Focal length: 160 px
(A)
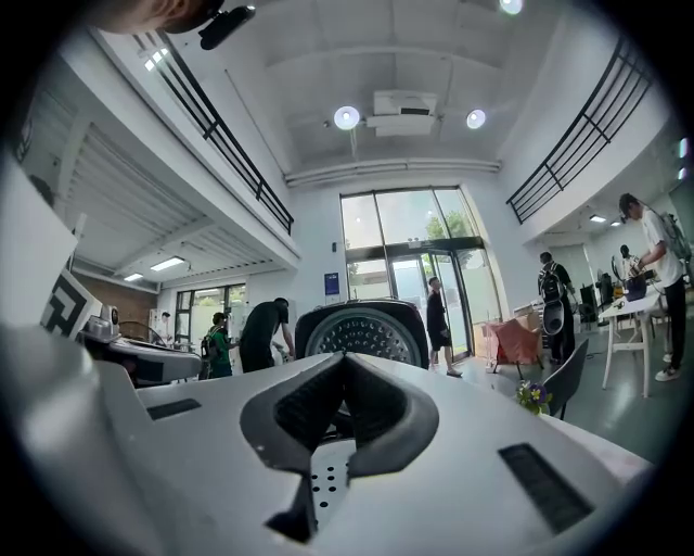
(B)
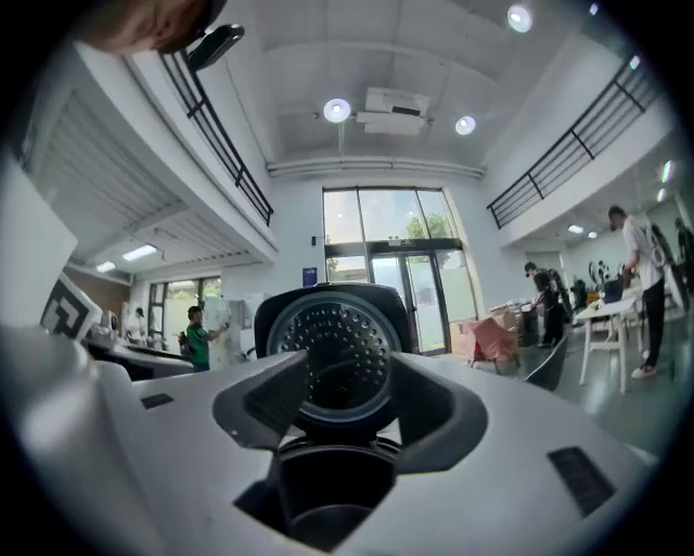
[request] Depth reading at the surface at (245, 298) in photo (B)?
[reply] roughly 2.8 metres
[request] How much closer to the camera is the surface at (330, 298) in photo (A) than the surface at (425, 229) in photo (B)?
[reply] 0.6 metres
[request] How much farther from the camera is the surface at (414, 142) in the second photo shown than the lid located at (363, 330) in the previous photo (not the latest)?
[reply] 3.4 metres
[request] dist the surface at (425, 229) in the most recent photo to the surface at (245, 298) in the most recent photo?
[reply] roughly 4.4 metres
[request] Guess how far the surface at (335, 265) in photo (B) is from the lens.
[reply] roughly 3.6 metres
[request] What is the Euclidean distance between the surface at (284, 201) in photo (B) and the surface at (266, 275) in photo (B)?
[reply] roughly 1.9 metres
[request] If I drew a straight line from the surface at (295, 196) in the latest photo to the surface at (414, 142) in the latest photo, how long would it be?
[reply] roughly 3.7 metres
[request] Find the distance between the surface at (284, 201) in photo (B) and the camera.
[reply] roughly 3.7 metres
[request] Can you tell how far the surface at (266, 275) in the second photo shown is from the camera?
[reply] roughly 3.2 metres
